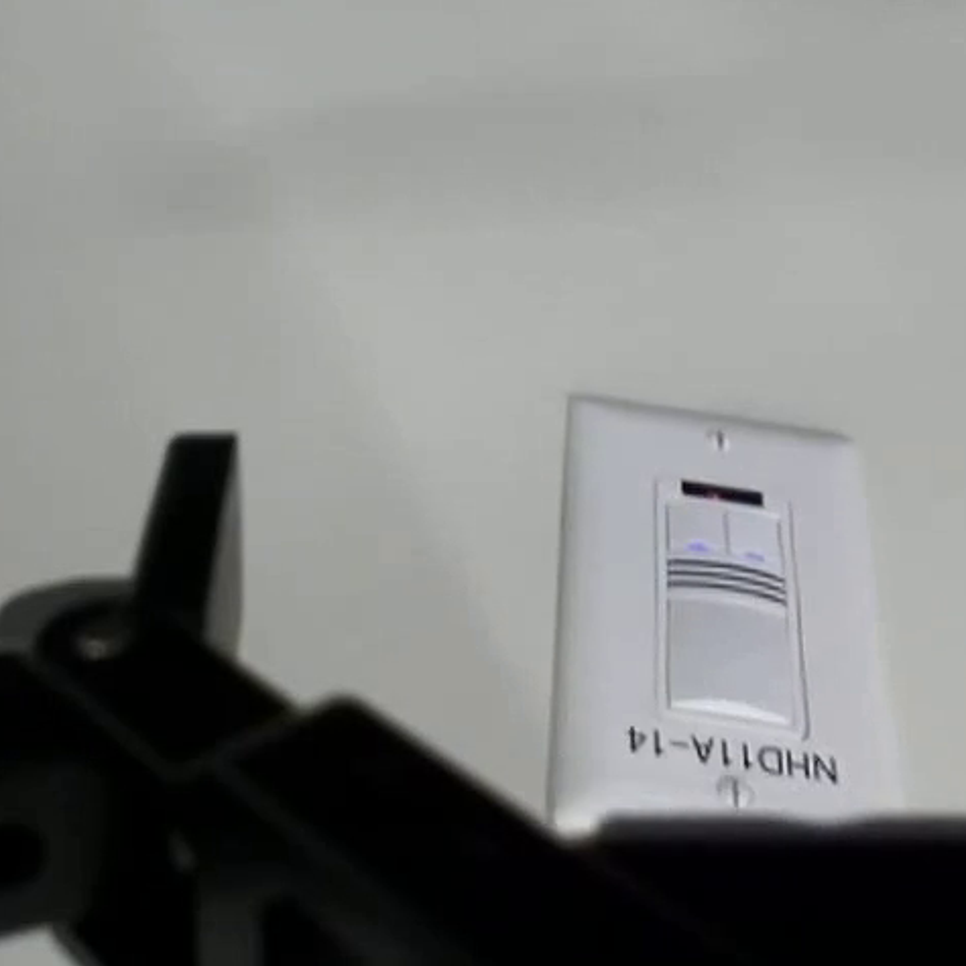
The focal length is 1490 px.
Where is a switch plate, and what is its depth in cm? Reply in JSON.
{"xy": [720, 678], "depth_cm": 35.5}
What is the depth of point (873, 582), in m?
0.37
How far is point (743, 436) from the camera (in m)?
0.40
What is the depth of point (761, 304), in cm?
42.4
